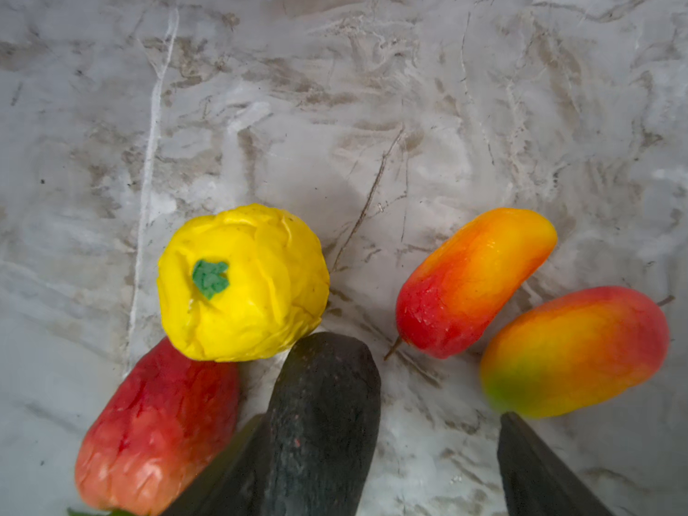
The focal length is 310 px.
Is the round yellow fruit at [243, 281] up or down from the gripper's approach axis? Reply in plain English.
To aim directly at the round yellow fruit at [243, 281], the end effector must shift, in its own frame, up.
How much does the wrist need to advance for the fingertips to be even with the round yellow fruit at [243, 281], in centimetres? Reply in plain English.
Projected onto the approach axis, the distance from the fingertips to the round yellow fruit at [243, 281] comes to 3.4 cm.
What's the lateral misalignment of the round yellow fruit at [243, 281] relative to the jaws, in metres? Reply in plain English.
The TCP must translate sideways to align with the round yellow fruit at [243, 281], by 0.050 m left.
